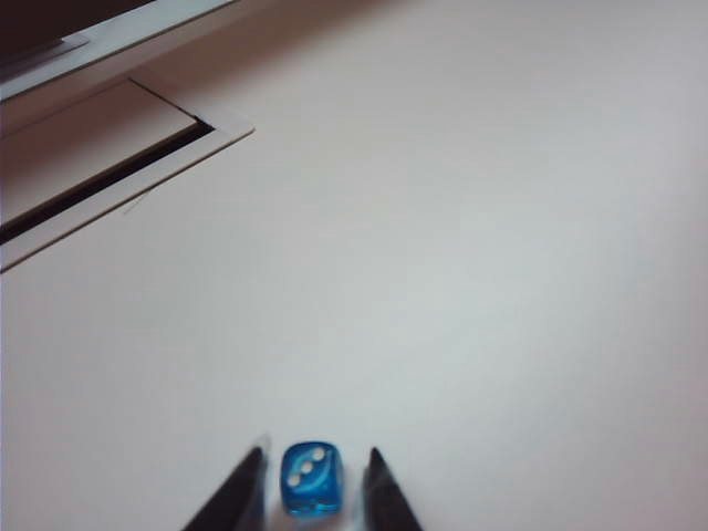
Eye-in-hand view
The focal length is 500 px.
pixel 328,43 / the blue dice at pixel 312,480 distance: 0.242 metres.
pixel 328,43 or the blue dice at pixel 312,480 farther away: Pixel 328,43.
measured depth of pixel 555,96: 0.208 metres.
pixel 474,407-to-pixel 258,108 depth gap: 0.117 metres.
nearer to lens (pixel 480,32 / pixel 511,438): Pixel 511,438.
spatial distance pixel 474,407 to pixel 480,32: 0.211 metres.
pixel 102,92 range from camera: 0.269 metres.
